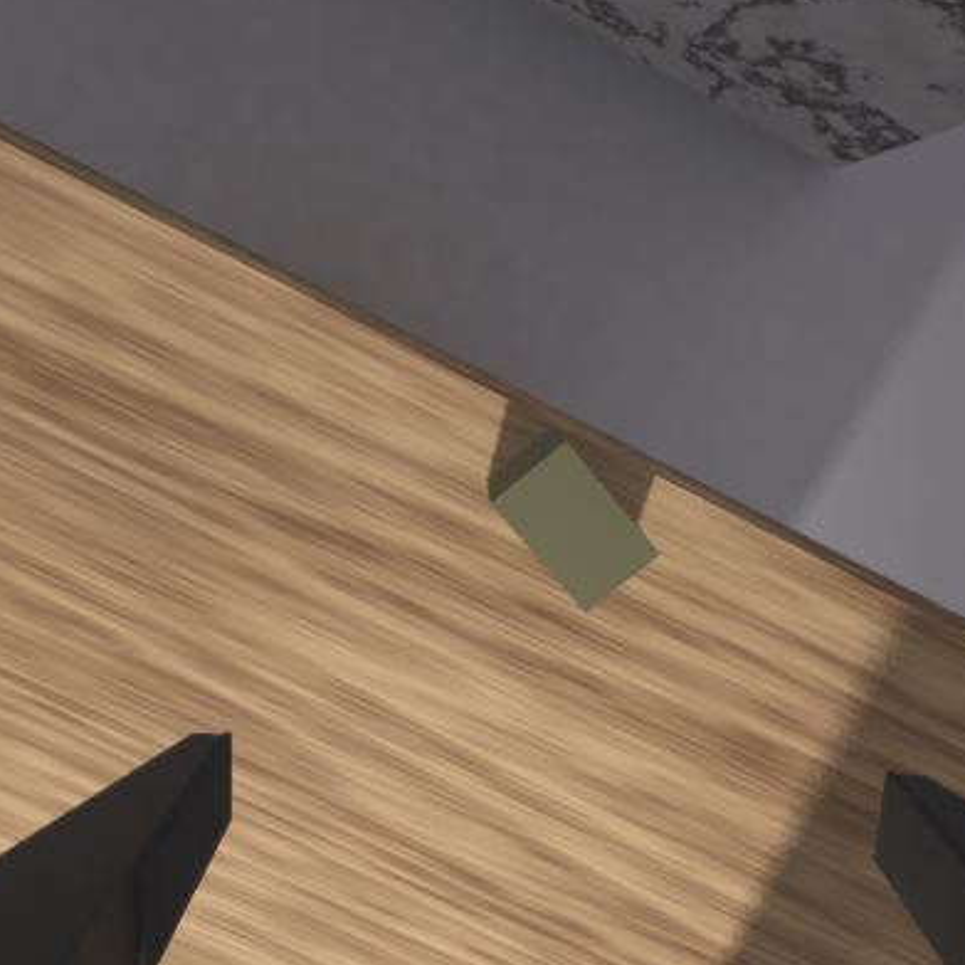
(1) In the direction the gripper is pointing, how far off is the block seen at (568, 519)? I need it in centimetres.
Solution: 8.3
(2) Is the point at (707, 788) left or right of the robot hand?
Solution: right
(3) Distance the end effector must still advance to come level with the point at (20, 307)? I need it in centimetres.
Solution: 10.2
